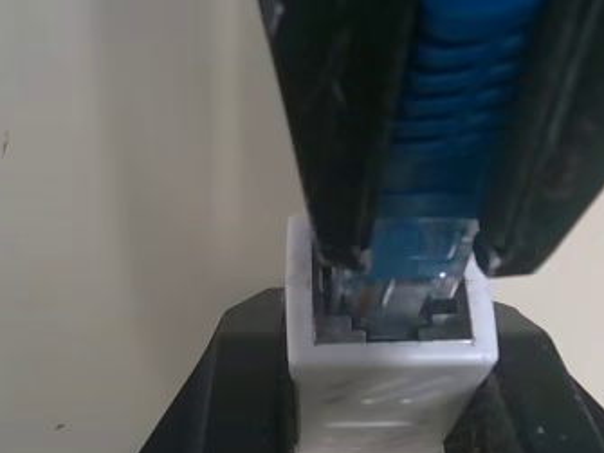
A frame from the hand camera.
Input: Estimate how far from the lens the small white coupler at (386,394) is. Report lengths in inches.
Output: about 2.9 inches
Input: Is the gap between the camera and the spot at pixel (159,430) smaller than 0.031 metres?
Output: no
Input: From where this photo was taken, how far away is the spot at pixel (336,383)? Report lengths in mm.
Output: about 72 millimetres
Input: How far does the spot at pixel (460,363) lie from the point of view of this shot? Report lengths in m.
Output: about 0.069 metres
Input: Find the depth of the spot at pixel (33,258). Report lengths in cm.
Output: about 10.5 centimetres
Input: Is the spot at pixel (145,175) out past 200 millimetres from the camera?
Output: no
